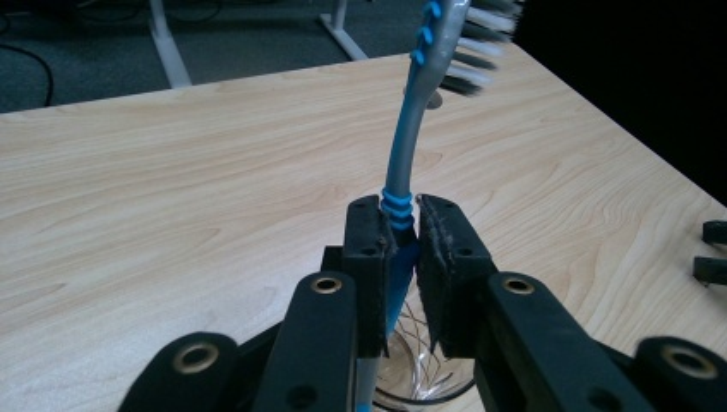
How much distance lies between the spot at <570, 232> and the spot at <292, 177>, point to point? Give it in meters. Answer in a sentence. The direct distance between the spot at <570, 232> and the spot at <292, 177> works out to 0.268 meters.
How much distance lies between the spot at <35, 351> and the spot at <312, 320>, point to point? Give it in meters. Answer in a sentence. The direct distance between the spot at <35, 351> and the spot at <312, 320> works out to 0.240 meters.
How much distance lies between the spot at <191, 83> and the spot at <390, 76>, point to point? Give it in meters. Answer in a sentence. The direct distance between the spot at <191, 83> and the spot at <390, 76> works out to 1.152 meters.
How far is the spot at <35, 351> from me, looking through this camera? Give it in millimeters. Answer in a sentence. The z-distance from the camera to the spot at <35, 351> is 210 millimeters.
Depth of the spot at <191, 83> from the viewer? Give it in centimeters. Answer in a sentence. The camera sees the spot at <191, 83> at a depth of 135.4 centimeters.
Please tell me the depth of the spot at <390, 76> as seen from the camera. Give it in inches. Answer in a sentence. The spot at <390, 76> lies at roughly 18.0 inches from the camera.
